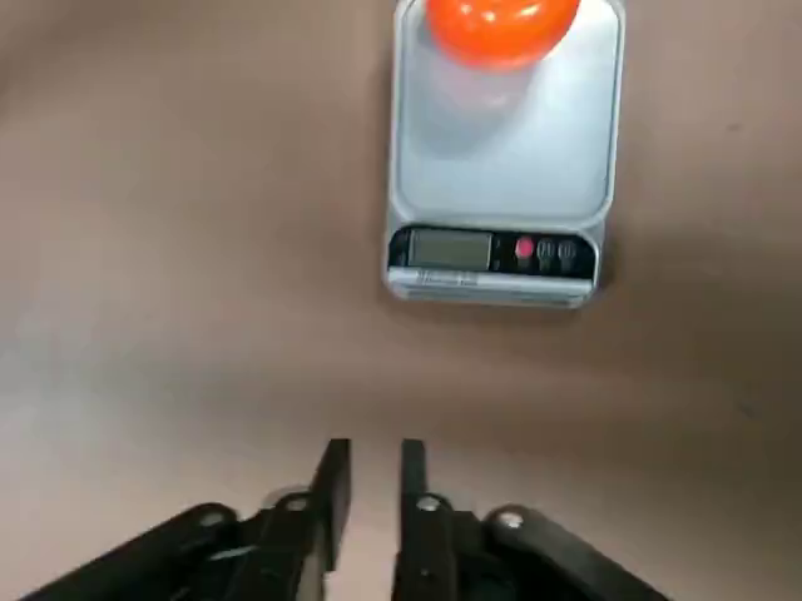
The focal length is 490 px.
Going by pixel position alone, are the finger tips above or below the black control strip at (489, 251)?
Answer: Below
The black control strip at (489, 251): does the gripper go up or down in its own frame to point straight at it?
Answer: Up
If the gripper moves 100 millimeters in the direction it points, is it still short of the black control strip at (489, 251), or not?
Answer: Yep
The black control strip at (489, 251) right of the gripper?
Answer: Yep
